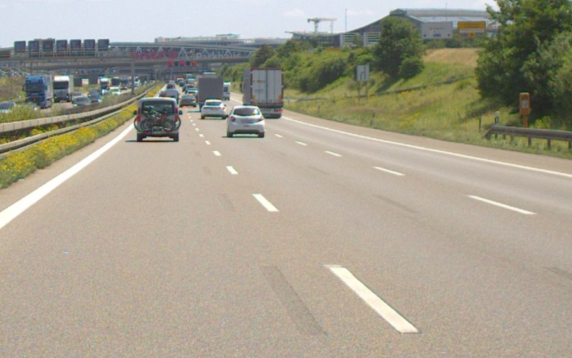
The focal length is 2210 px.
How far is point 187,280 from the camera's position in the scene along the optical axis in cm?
1987

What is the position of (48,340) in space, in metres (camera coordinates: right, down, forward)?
(-1.59, 1.07, 14.80)

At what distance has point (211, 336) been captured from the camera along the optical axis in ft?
49.5

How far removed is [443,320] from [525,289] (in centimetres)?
291

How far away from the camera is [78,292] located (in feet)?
61.1

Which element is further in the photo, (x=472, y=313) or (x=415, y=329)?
(x=472, y=313)

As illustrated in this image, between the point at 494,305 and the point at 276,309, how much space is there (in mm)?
1854

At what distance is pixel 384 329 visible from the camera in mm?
15711

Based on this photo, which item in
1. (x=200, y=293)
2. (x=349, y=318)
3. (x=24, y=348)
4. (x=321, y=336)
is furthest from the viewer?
(x=200, y=293)

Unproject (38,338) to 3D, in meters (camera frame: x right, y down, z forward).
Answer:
(-1.67, 1.06, 14.83)

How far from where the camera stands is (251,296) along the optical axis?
18.3 metres

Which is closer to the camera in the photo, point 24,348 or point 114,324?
point 24,348

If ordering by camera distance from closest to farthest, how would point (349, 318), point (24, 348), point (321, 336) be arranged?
point (24, 348) < point (321, 336) < point (349, 318)

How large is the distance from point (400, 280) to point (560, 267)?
8.78ft

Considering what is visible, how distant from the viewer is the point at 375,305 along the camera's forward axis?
17.7 metres

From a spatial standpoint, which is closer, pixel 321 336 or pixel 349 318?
pixel 321 336

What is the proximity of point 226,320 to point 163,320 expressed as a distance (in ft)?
1.50

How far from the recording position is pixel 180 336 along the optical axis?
15034 mm

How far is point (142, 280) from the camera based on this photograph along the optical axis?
1978cm

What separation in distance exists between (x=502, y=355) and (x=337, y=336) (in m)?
1.49

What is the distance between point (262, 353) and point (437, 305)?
390cm

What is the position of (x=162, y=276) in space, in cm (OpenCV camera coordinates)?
(-113, 89, 2029)

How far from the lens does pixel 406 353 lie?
14.2 meters
